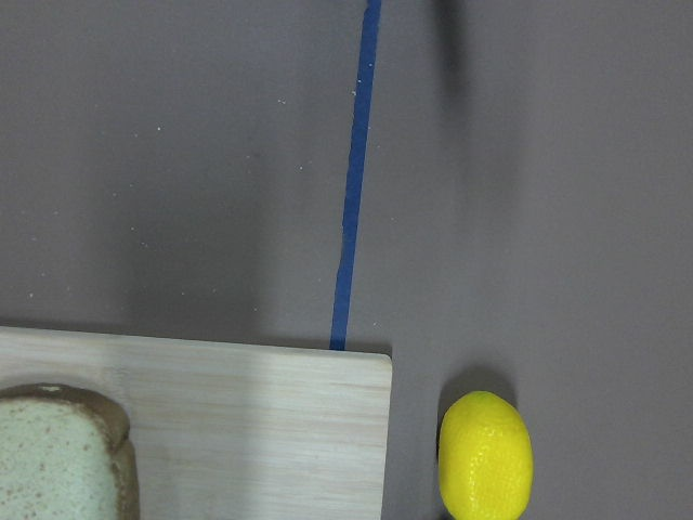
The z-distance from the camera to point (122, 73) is 12.2 in.
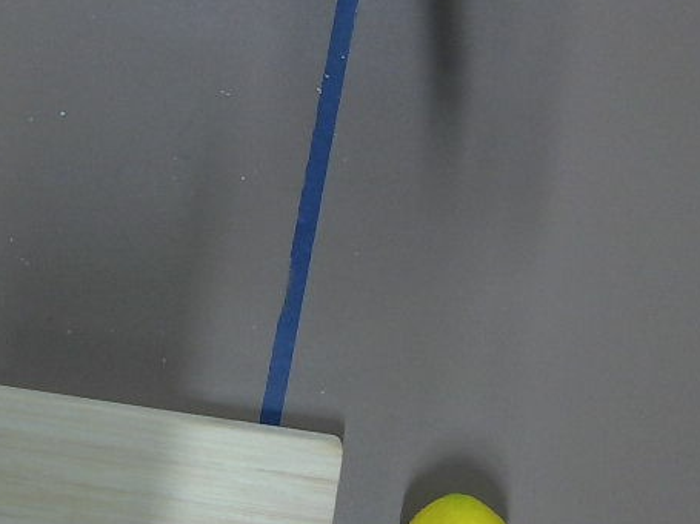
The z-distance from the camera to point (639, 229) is 14.1 in.
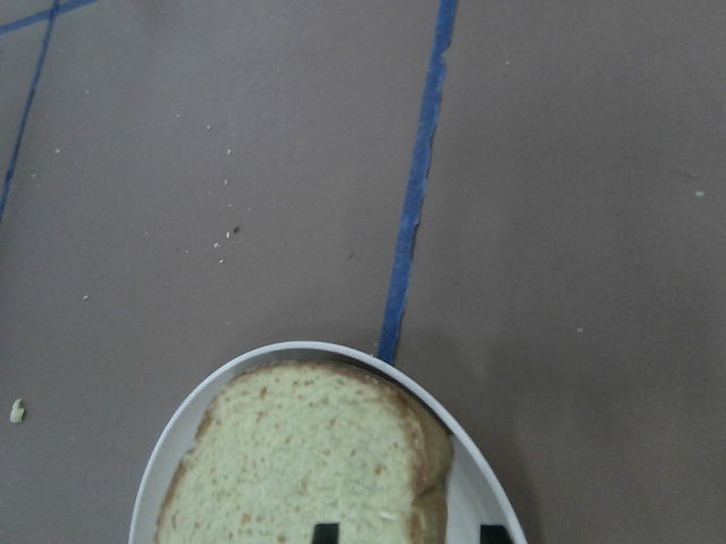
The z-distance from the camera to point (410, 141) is 10.0 in.
